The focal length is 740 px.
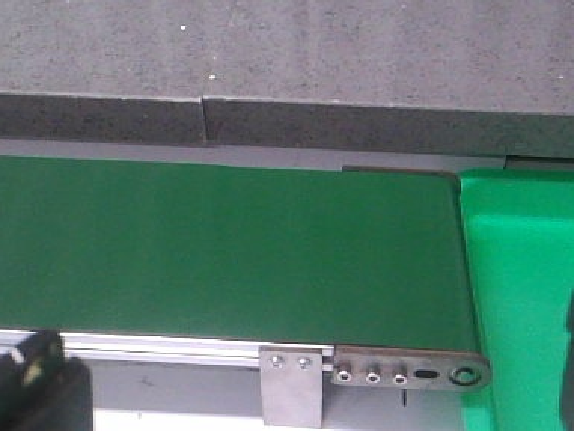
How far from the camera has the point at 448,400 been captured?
0.446 m

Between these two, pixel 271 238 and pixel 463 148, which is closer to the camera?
pixel 271 238

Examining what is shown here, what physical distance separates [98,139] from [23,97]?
0.060m

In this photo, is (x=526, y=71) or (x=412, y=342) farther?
(x=526, y=71)

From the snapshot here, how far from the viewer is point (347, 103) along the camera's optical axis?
522 millimetres

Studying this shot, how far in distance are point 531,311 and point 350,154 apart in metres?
0.167

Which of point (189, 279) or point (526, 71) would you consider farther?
point (526, 71)

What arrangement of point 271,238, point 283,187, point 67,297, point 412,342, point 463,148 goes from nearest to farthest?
point 412,342 < point 67,297 < point 271,238 < point 283,187 < point 463,148

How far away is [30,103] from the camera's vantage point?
539mm

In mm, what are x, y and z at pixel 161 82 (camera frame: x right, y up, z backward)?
(-92, 98, -544)

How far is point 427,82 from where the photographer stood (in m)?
0.541

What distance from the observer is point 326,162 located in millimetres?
554

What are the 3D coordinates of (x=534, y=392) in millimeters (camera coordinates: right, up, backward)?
(148, -105, -449)

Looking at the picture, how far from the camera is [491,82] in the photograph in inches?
21.25

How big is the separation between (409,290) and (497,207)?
0.177 metres

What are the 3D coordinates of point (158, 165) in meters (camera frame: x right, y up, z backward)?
(-0.087, 0.034, -0.503)

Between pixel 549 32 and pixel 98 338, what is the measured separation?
43.0 cm

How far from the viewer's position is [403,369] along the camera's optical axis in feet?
1.273

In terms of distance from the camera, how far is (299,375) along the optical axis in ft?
1.320

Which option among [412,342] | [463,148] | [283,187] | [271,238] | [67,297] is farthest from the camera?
[463,148]

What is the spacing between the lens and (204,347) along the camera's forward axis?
0.395m

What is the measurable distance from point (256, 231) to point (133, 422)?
0.131m

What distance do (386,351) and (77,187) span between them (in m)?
0.231
